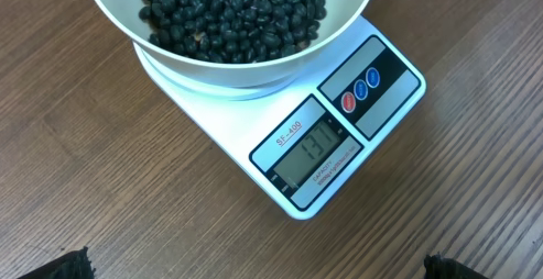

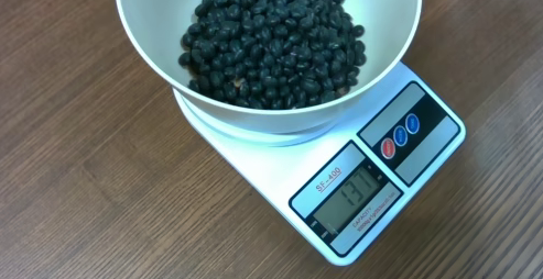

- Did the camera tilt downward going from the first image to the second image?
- No
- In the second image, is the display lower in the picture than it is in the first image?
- Yes
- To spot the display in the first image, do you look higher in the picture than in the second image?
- Yes
